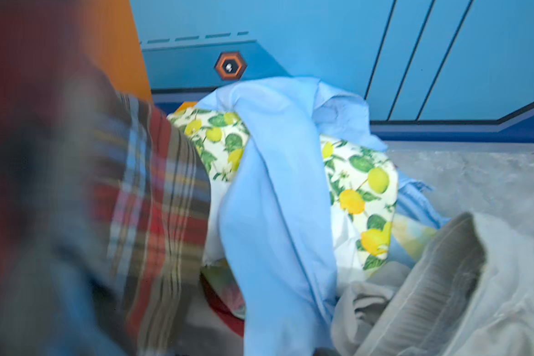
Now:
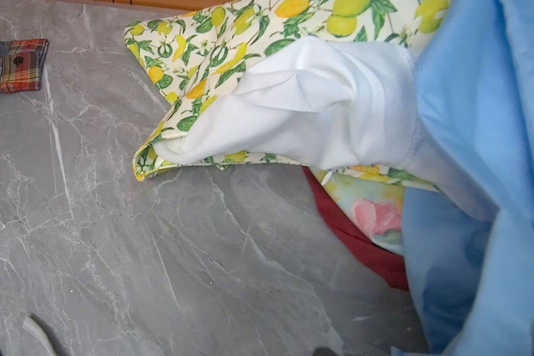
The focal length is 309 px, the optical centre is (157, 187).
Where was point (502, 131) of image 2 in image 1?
[282, 233]
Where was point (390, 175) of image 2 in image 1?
hidden
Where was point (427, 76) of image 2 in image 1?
[224, 212]
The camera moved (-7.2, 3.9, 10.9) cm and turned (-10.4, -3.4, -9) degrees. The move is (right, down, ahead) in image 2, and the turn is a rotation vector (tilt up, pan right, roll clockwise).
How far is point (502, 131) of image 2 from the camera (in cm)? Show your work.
Same point in image 1: (282, 233)
Lens distortion: small
Corrected for the turn = (282, 233) rotated by (10.4, 3.4, 9) degrees = (297, 198)
Parallax in x = 297 - 502 = -205 px
Pixels from centre = 297 - 157 = 140 px
Depth = (focal length * move right - pixels from centre * move ahead) / parallax = (309 * (-7.2) - 140 * 10.9) / (-205) = (-2224.8 - 1526) / (-205) = -3750.8 / (-205) = 18.3 cm
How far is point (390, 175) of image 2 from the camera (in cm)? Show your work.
Same point in image 1: hidden, so can't triangulate
Estimated depth ~ 22.1 cm
